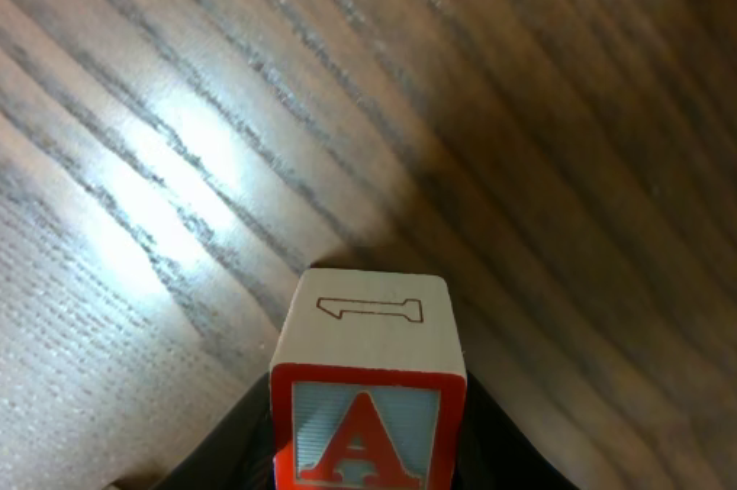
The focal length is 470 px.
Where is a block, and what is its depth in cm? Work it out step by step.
Location: (367, 371)
Opposite edges: (270, 379), (464, 379)
Apparent size = 464 - 270 = 194 px
Actual size: about 2.9 cm
Depth = focal length * actual size / apparent size = 470 * 2.9 / 194 = 7.0 cm
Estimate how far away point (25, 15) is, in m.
0.08
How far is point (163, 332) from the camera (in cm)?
11.0
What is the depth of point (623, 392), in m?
0.11
